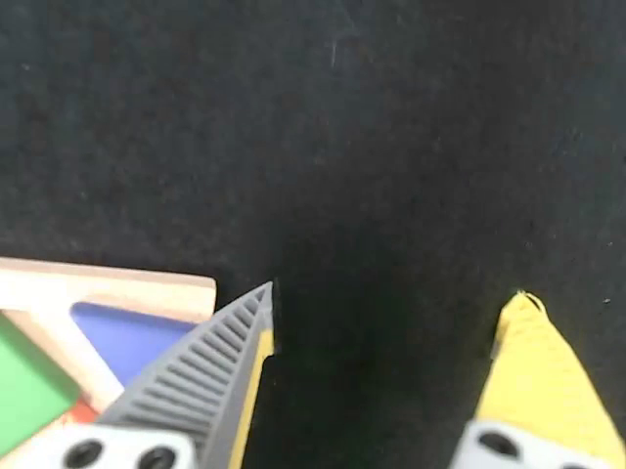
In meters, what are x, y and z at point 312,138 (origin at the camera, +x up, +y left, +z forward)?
(0.024, -0.003, 0.117)

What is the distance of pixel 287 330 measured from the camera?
127mm

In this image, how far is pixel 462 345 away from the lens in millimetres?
142

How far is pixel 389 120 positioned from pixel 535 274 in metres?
0.070

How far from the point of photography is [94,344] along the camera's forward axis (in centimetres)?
11.4

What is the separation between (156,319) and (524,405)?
0.087 m

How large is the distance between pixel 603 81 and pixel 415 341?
0.097m

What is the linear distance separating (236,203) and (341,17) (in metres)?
0.054

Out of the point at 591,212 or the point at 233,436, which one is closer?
the point at 233,436

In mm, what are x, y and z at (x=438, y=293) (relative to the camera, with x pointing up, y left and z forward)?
(-20, -41, 136)

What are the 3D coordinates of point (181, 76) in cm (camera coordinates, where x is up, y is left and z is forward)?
(3.6, 2.9, 10.7)

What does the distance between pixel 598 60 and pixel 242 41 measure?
4.14 inches

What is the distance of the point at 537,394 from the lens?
89 millimetres

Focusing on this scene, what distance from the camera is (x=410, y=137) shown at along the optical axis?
12.3 centimetres

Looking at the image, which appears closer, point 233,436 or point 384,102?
point 233,436

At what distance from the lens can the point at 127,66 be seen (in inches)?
4.09

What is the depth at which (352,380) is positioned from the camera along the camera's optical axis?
0.445 ft

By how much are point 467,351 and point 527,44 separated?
0.093 meters

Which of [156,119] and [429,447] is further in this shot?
[429,447]

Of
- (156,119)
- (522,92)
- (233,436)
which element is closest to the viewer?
(233,436)

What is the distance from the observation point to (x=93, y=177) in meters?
0.107

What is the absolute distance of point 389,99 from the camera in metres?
0.119

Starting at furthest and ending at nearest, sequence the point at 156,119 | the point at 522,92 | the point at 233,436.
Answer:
the point at 522,92 > the point at 156,119 > the point at 233,436
